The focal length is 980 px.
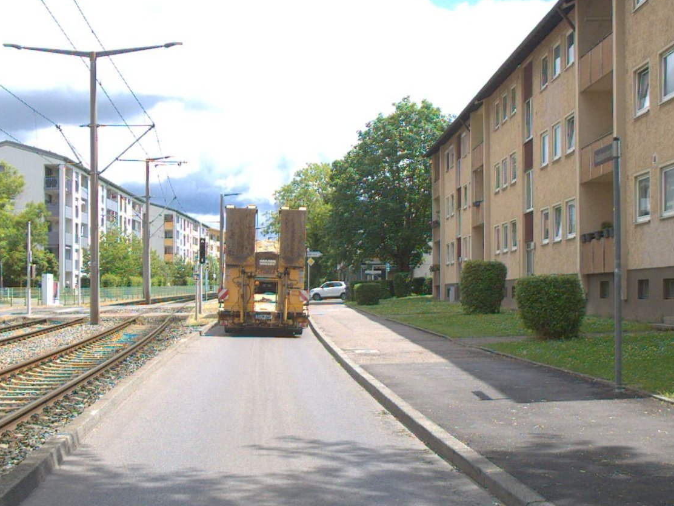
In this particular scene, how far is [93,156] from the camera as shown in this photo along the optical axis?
36.1 m

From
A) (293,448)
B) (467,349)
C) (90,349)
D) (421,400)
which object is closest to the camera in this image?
(293,448)

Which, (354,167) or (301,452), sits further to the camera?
(354,167)

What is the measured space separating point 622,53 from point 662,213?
5215 mm

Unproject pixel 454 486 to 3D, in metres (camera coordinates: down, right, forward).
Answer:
(1.65, 0.87, 7.28)

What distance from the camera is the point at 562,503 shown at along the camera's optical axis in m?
6.39

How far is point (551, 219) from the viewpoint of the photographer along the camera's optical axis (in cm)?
3635

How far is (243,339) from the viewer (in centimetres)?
2583

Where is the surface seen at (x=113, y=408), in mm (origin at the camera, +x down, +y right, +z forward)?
(1657, -2511, 10805)

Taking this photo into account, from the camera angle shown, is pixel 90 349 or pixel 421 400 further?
pixel 90 349

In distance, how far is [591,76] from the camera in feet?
101

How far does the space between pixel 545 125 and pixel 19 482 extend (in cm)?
3316

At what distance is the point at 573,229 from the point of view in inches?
1351

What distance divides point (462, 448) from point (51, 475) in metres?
3.47

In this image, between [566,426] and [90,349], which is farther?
[90,349]

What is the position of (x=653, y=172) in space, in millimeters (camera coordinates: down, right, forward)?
(-1981, 8182, 26044)

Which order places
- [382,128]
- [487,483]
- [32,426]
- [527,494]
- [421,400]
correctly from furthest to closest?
1. [382,128]
2. [421,400]
3. [32,426]
4. [487,483]
5. [527,494]

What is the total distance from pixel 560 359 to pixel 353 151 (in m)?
60.2

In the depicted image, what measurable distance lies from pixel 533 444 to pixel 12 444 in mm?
4878

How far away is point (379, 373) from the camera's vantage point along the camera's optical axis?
15.1 metres

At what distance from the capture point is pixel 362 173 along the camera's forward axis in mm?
72702

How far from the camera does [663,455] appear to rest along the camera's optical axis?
7.82 metres

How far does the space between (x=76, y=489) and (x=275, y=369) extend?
10343 mm
